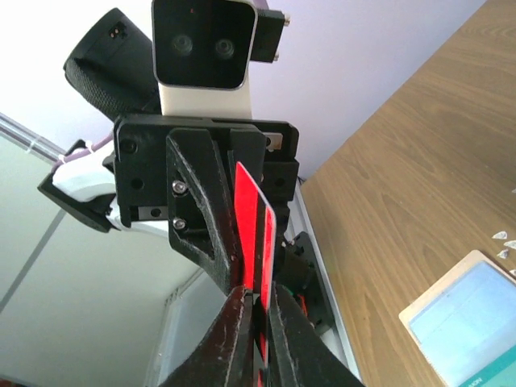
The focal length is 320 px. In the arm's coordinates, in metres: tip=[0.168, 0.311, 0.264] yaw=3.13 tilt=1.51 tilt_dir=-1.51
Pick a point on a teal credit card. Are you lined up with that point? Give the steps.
Teal credit card: pixel (498, 374)
Going straight down, the gripper lands at: (260, 303)
Gap right in the picture ≈ -0.002 m
Gap up in the picture ≈ 0.068 m, after correcting for the viewing angle (in raw pixels, the point is below the landing spot)
Picture right, in the arm's axes = (cos(yaw), sin(yaw)) = (cos(3.13), sin(3.13)) = (-1.000, 0.012)
Picture up, in the arm's axes = (-sin(yaw), cos(yaw)) = (-0.012, -1.000)
Move = gap right · picture right + gap up · picture up = -0.002 · (-1.000, 0.012) + 0.068 · (-0.012, -1.000) = (0.001, -0.068) m
Goal = tip + move = (0.168, 0.311) + (0.001, -0.068) = (0.169, 0.243) m
Distance to move = √(0.001² + (-0.068)²) = 0.068 m
Lined up (within 0.02 m)? 0.068 ≥ 0.02, so no
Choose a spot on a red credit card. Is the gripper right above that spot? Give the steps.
Red credit card: pixel (253, 210)
Going straight down, the gripper lands at: (260, 303)
Gap right in the picture ≈ 0.017 m, after correcting for the viewing angle (in raw pixels, the point is left of the landing spot)
Gap up in the picture ≈ 0.013 m
Picture right, in the arm's axes = (cos(yaw), sin(yaw)) = (cos(3.13), sin(3.13)) = (-1.000, 0.012)
Picture up, in the arm's axes = (-sin(yaw), cos(yaw)) = (-0.012, -1.000)
Move = gap right · picture right + gap up · picture up = 0.017 · (-1.000, 0.012) + 0.013 · (-0.012, -1.000) = (-0.017, -0.013) m
Goal = tip + move = (0.168, 0.311) + (-0.017, -0.013) = (0.151, 0.298) m
Distance to move = √((-0.017)² + (-0.013)²) = 0.021 m
Lined up (within 0.02 m)? 0.021 ≥ 0.02, so no
